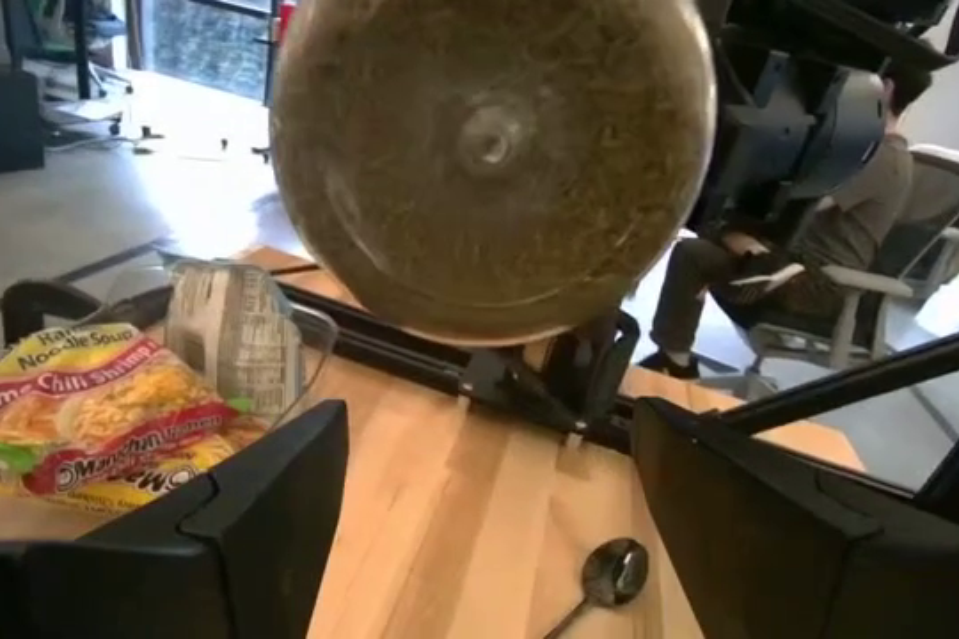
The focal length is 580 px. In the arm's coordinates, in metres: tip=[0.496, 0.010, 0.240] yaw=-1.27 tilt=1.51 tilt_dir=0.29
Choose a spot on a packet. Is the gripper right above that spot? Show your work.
Packet: pixel (75, 407)
Going straight down, the gripper lands: below the image
Offset right in the image ≈ -0.185 m
Offset up in the image ≈ 0.173 m
Image right, in the arm's axes = (cos(yaw), sin(yaw)) = (cos(-1.27), sin(-1.27)) = (0.296, -0.955)
Image up, in the arm's axes = (-sin(yaw), cos(yaw)) = (0.955, 0.296)
Move = offset right * image right + offset up * image up = -0.185 * (0.296, -0.955) + 0.173 * (0.955, 0.296) = (0.110, 0.228) m
Goal = tip + move = (0.496, 0.010) + (0.110, 0.228) = (0.606, 0.238) m
Length of the move = sqrt(0.110^2 + 0.228^2) = 0.253 m
Lined up (within 0.02 m)? 0.253 >= 0.02, so no
